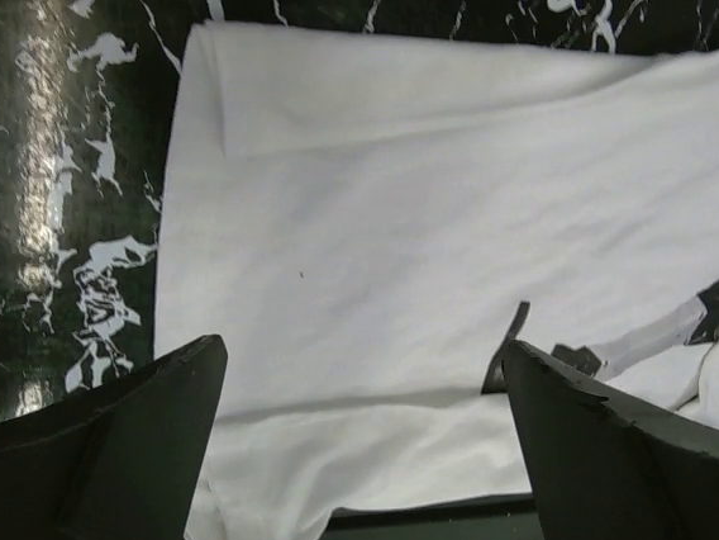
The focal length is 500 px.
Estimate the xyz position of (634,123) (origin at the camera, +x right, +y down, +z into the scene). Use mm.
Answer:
(146, -77, 258)

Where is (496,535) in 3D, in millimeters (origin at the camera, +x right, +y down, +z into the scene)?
(121, 234, 421)

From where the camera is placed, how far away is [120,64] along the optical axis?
0.584ft

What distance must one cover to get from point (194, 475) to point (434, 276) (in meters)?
0.172

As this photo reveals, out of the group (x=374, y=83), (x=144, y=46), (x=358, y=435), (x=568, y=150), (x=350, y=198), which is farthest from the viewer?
(x=358, y=435)

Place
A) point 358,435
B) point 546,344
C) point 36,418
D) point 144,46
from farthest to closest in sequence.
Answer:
point 546,344, point 358,435, point 144,46, point 36,418

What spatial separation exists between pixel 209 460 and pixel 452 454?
150 mm

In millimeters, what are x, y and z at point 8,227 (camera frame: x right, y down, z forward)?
(-135, -16, 191)

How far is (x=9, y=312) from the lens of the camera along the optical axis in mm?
206

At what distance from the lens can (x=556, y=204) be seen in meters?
0.269

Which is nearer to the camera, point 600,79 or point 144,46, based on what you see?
point 144,46

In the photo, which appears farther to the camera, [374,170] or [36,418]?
[374,170]

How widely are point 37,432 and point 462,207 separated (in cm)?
21.1

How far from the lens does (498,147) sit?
0.239m

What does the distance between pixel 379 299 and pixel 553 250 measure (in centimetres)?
10.8

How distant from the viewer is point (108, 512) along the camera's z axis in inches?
3.30

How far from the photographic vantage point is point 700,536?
0.197 ft

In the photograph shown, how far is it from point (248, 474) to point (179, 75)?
8.47 inches

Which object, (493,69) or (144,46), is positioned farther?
(493,69)

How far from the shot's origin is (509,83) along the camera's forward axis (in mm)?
223

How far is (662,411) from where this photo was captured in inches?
3.54

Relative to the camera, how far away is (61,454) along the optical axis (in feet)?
0.235

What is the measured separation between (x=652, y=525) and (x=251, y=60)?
0.188 meters
